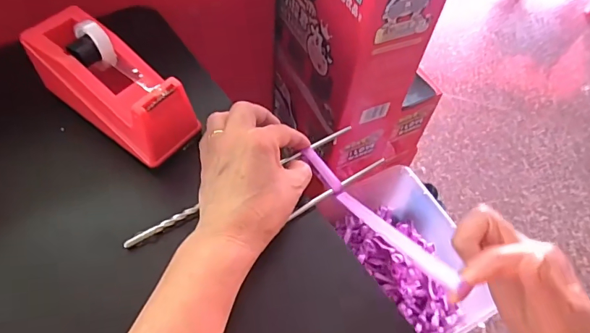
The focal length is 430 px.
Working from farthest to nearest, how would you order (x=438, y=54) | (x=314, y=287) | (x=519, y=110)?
(x=438, y=54) > (x=519, y=110) > (x=314, y=287)

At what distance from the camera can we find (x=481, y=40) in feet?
6.109

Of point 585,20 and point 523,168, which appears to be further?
point 585,20

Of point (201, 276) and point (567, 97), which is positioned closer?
point (201, 276)

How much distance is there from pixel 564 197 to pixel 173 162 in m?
1.363

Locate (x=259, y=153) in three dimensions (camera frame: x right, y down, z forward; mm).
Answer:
(-26, -9, 320)

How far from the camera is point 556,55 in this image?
1.887 m

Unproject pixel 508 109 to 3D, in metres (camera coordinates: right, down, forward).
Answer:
(0.788, -0.209, 1.595)

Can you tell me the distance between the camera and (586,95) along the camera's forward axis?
1.702 m

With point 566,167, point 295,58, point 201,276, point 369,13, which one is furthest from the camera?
point 566,167

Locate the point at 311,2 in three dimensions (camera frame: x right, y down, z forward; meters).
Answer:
(0.021, -0.213, 0.562)

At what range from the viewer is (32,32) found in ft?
1.217

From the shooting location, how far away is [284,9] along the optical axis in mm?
650

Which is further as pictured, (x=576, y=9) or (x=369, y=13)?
(x=576, y=9)

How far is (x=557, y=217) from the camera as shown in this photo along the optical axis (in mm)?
1310

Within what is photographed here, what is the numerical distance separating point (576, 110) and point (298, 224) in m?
1.674

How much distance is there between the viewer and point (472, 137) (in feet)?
4.907

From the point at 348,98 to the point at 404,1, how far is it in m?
0.137

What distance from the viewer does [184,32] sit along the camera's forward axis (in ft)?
1.859

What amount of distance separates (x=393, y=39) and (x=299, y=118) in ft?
0.880

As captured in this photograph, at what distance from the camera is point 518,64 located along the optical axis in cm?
177.0

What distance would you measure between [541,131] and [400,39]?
1281mm

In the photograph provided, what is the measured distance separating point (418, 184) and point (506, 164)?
775 mm
